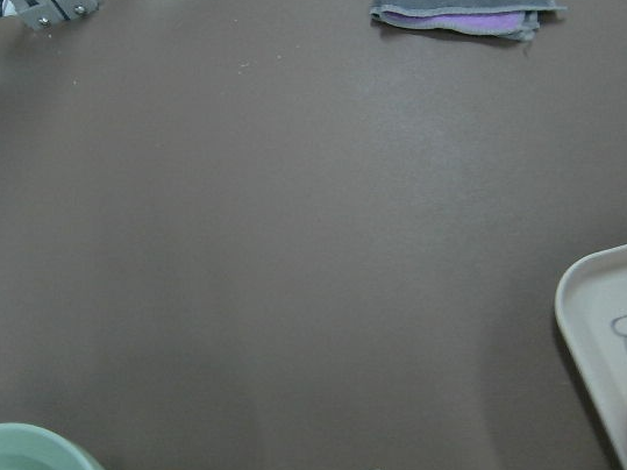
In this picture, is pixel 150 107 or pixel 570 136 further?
pixel 150 107

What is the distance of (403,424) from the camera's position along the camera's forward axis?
301 millimetres

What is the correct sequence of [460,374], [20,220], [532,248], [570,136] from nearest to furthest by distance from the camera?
[460,374], [532,248], [570,136], [20,220]

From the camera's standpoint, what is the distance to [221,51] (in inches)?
17.05

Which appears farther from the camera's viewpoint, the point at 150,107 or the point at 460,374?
the point at 150,107

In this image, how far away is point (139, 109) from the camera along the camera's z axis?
1.389ft

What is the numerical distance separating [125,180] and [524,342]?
294 mm

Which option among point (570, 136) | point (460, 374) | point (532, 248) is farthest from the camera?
point (570, 136)

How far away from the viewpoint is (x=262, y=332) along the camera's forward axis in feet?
1.102

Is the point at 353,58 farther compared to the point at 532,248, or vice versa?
the point at 353,58

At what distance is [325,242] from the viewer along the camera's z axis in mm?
353

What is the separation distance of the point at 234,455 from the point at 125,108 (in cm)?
27.5

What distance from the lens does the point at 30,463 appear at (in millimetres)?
297

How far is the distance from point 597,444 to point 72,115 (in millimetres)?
427

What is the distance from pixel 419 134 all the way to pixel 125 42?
26.3cm

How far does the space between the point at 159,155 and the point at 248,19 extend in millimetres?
139

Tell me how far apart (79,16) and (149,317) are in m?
0.292

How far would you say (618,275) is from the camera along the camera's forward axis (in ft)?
1.022

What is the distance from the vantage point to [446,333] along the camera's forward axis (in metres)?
0.317

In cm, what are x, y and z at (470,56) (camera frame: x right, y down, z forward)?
(11.5, -13.1, 39.3)

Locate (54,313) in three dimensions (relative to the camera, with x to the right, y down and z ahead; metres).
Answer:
(-0.176, 0.053, 0.365)

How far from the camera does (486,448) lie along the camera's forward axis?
290 mm

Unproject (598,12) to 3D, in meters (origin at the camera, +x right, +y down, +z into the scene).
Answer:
(0.208, -0.163, 0.390)
